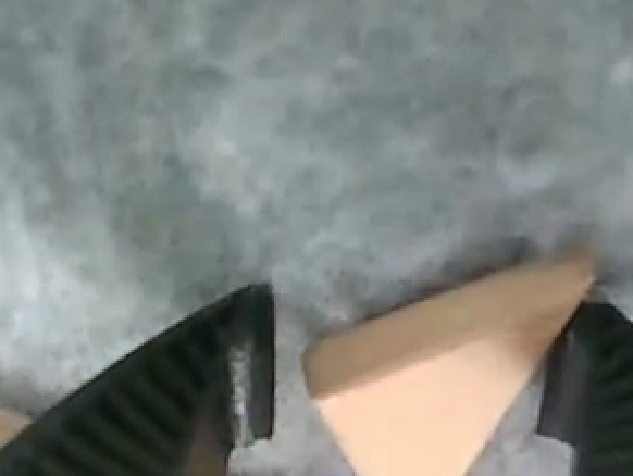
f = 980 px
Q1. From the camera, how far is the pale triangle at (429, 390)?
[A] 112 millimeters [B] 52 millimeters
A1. A

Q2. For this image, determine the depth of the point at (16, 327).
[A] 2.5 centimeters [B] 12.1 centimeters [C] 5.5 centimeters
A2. B

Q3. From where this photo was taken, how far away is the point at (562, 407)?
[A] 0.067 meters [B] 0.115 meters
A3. B

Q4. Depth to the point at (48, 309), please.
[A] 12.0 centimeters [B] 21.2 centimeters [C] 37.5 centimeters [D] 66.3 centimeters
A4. A

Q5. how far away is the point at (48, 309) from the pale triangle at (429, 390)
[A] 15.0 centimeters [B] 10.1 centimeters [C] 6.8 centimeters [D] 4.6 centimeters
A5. D

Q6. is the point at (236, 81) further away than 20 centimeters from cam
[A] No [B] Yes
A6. A

